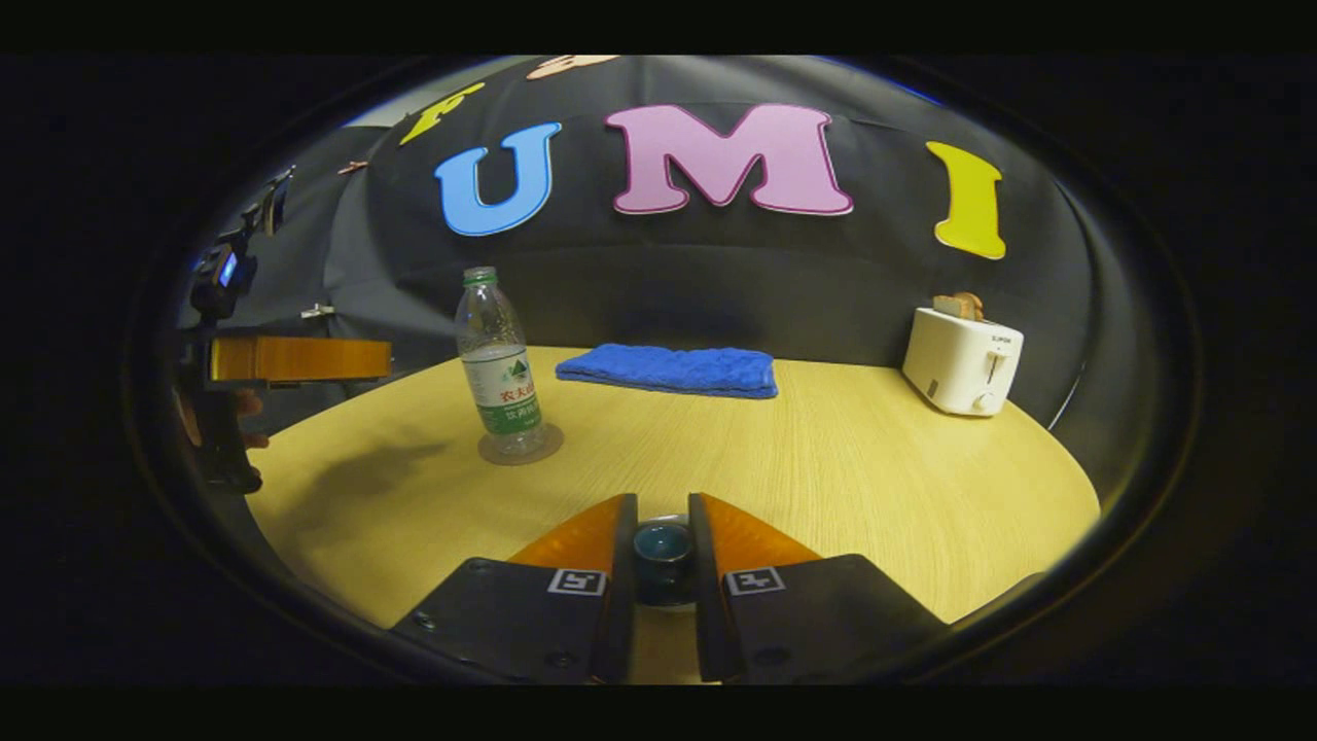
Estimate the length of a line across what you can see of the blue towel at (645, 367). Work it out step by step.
True size ~ 36.5 cm
Edge pixels: (559, 363), (774, 375)
Size in the image = sqrt((774 - 559)**2 + (375 - 363)**2) = 215 px
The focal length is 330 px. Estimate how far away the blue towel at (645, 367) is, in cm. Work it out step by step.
Distance from the camera = focal length * true size / size in the image = 330 * 36.5 / 215 = 56.0 cm
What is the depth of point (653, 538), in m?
0.109
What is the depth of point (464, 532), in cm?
20.8
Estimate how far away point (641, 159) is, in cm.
44.2
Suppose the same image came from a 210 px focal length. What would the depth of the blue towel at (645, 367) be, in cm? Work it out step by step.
Distance from the camera = focal length * true size / size in the image = 210 * 36.5 / 215 = 35.7 cm
